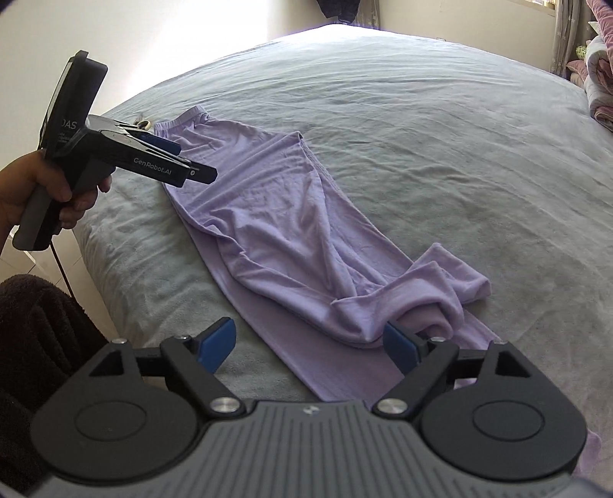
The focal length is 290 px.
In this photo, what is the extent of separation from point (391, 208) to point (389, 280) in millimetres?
88

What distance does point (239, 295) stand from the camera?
223mm

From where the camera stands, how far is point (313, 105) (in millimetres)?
476

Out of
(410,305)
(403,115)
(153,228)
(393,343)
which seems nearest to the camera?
(393,343)

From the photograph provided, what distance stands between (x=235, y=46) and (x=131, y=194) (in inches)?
75.34

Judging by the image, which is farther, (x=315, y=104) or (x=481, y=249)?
(x=315, y=104)

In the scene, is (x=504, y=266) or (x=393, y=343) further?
(x=504, y=266)

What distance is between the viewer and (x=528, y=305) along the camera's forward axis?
0.18 meters

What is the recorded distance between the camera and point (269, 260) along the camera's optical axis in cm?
24.2

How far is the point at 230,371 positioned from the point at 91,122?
0.23 metres

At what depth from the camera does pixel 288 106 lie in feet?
1.60

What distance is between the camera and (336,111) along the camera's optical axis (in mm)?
443

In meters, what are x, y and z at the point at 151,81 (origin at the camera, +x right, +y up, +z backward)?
(-0.960, 1.055, -1.309)

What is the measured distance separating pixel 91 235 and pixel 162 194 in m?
0.12

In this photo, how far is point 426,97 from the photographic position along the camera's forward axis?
1.544ft

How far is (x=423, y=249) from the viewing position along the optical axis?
0.24 meters

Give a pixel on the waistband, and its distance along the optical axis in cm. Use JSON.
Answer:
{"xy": [184, 119], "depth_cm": 45.8}

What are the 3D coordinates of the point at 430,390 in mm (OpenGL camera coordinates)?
(31, -34, -62)
